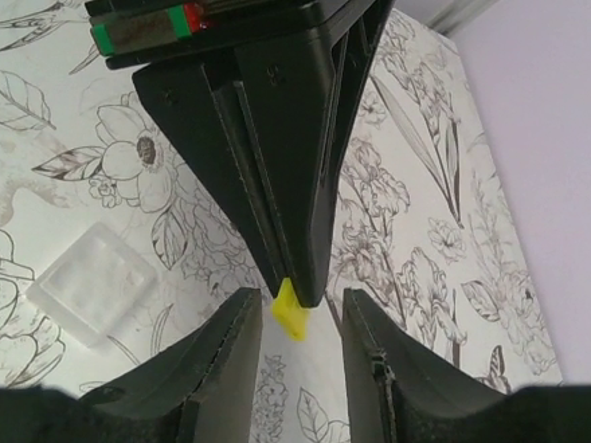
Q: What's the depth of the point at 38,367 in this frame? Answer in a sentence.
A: I'd say 291 mm.
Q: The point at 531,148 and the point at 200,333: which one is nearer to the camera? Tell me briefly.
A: the point at 200,333
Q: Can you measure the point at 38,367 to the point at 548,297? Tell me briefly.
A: Roughly 599 mm.
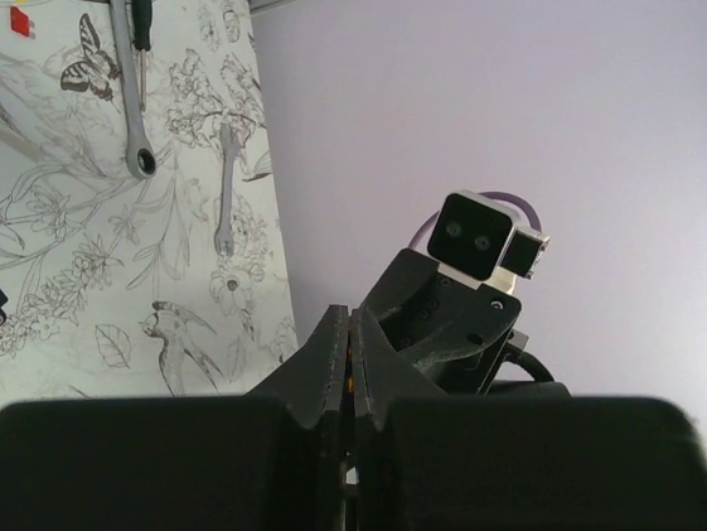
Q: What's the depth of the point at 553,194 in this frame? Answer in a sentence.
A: I'd say 718 mm.
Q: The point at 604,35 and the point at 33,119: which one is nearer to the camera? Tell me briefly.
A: the point at 33,119
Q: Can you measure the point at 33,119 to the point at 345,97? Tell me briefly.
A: Roughly 499 mm.
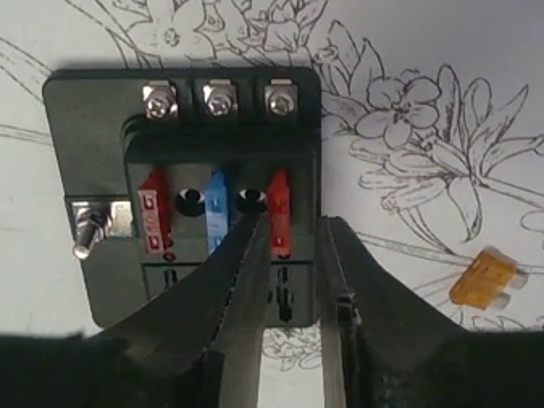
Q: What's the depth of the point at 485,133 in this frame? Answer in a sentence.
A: I'd say 167 mm.
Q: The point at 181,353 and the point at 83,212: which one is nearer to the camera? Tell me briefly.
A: the point at 181,353
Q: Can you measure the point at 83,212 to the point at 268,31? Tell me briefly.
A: Roughly 73 mm.
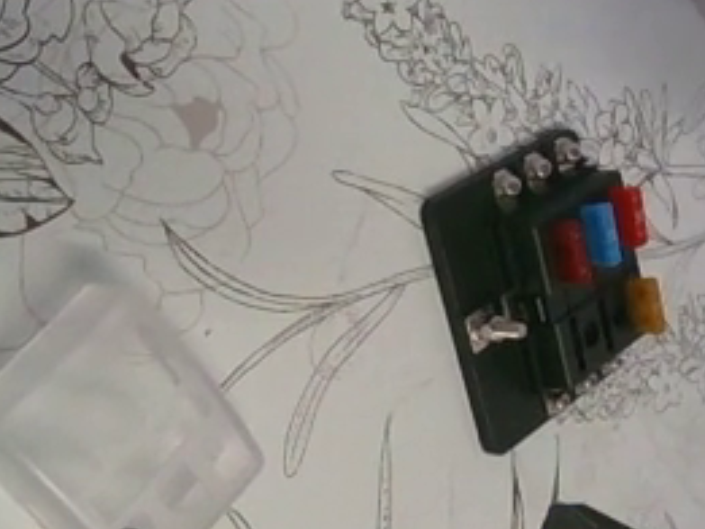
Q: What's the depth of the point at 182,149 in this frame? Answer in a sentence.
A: I'd say 262 mm.
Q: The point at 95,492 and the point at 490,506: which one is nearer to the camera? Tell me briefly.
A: the point at 95,492
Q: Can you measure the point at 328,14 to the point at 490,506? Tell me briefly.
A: Roughly 161 mm.
